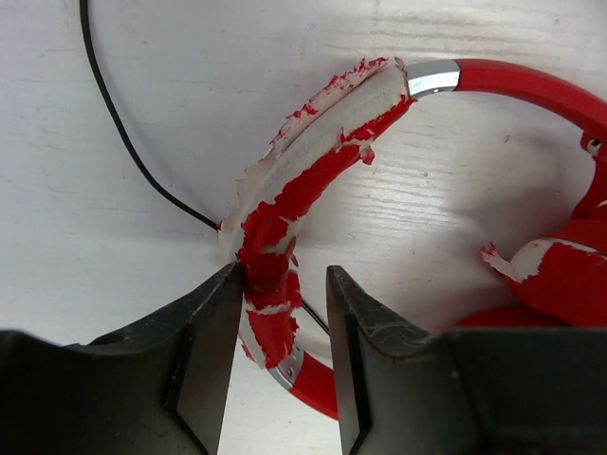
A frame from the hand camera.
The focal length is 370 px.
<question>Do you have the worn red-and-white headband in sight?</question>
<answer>Yes</answer>
